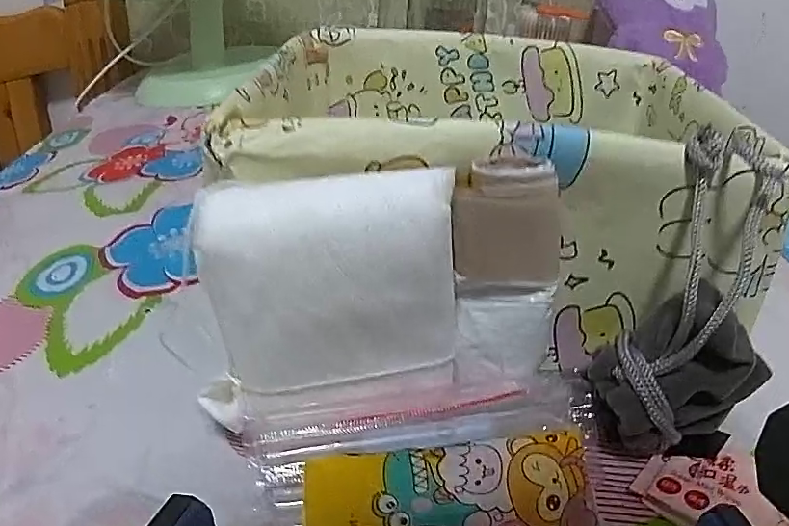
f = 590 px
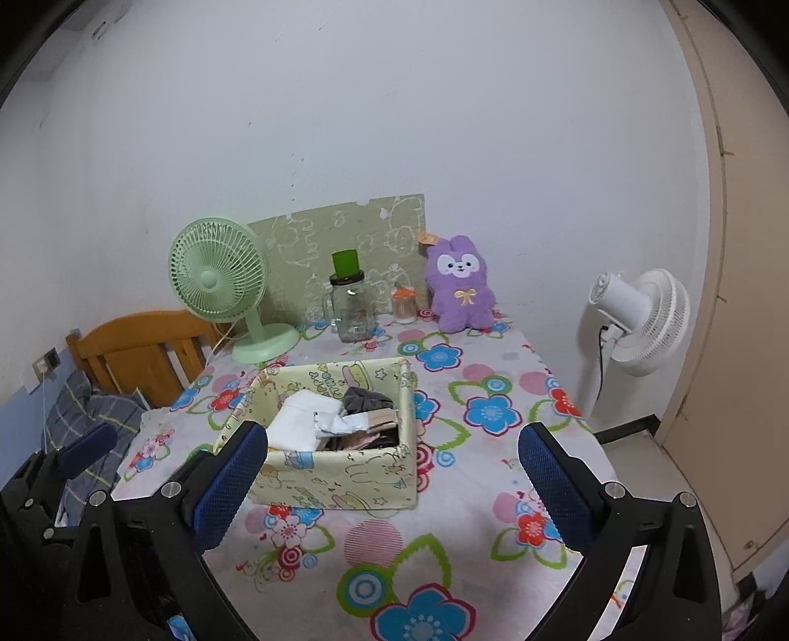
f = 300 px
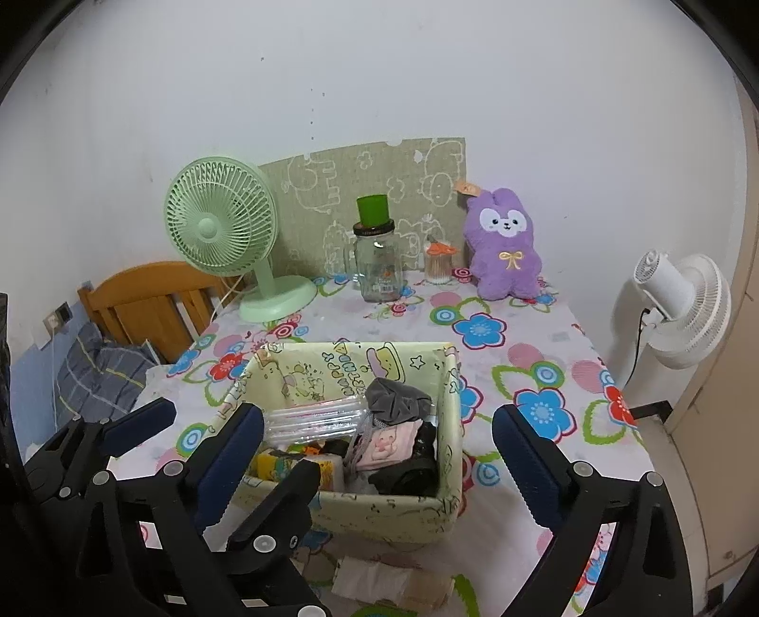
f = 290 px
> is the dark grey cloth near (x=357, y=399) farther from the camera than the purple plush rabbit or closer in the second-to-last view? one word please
Closer
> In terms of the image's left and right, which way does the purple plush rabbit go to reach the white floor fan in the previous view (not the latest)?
Right
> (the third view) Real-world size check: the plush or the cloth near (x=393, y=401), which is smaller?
The cloth
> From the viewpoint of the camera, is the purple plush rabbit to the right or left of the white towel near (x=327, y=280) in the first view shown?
Right
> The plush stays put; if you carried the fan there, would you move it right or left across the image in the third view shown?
Right
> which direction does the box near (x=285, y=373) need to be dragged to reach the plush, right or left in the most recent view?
Right
